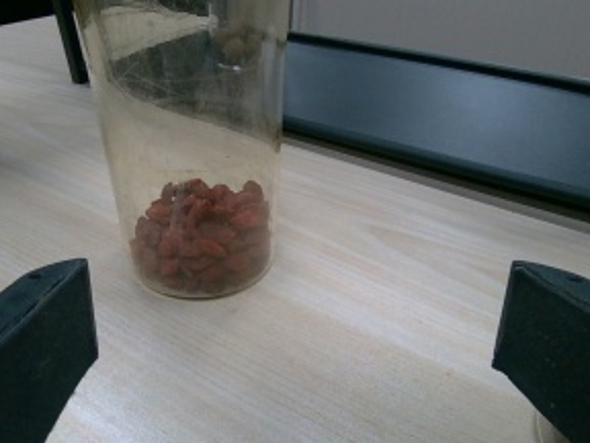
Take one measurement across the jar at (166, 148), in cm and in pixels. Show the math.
Real size ≈ 6.1 cm
Opposite edges: (105, 148), (279, 148)
Size in pixels = 279 - 105 = 174 px
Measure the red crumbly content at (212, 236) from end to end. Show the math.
Real size ≈ 5.2 cm
Opposite edges: (136, 234), (269, 239)
Size in pixels = sqrt((269 - 136)^2 + (239 - 234)^2) = 133 px
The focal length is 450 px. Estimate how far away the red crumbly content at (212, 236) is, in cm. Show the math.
Distance = focal length * real size / size in pixels = 450 * 5.2 / 133 = 17.6 cm
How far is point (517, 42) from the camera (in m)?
1.384
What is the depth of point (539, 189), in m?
0.227
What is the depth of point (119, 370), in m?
0.153
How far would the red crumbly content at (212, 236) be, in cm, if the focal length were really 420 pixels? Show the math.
Distance = focal length * real size / size in pixels = 420 * 5.2 / 133 = 16.4 cm
